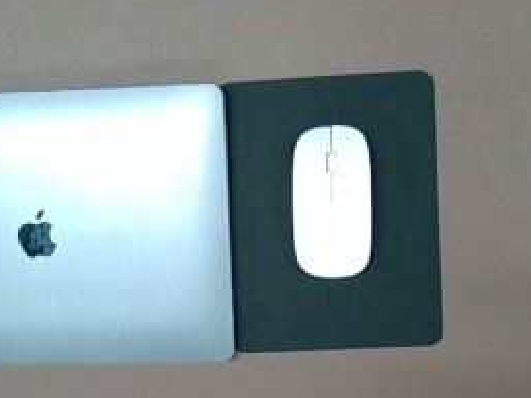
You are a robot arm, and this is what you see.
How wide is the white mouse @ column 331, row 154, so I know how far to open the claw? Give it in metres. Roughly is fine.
0.06 m
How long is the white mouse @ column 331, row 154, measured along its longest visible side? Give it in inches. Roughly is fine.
4 in
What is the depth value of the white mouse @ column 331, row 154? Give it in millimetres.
590 mm
